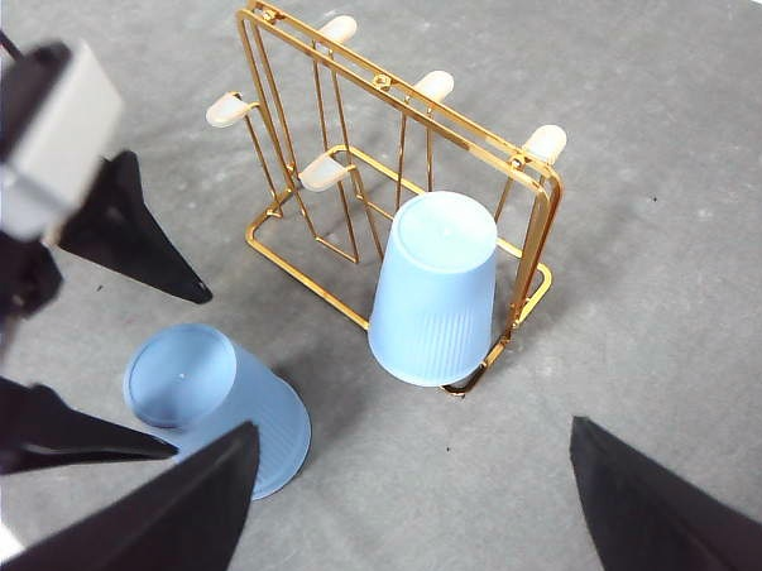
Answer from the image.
end effector tip to the cup at (195, 384) distance (cm): 17.5
